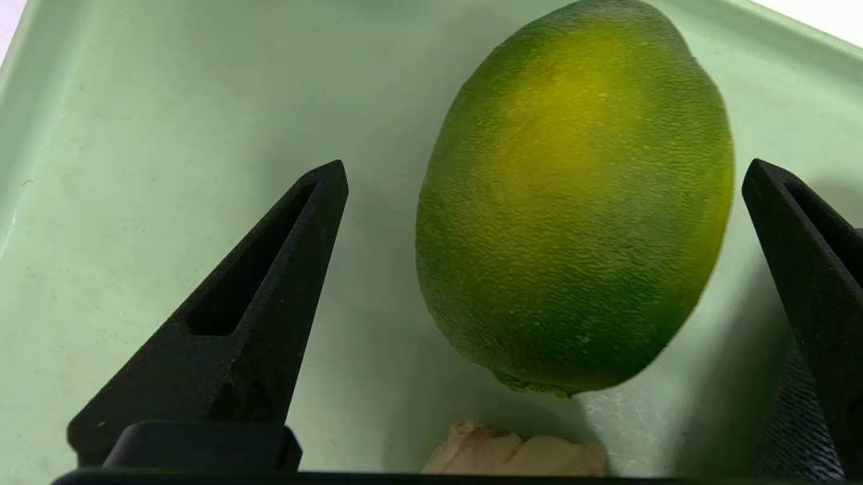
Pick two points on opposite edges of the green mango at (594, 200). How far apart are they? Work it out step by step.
Actual span ≈ 5.7 cm
Edges: (434, 149), (722, 241)
Apparent span = √((722 − 434)² + (241 − 149)²) = 302 px
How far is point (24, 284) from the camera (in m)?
0.15
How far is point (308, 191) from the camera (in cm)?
10.5
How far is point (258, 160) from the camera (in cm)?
14.9
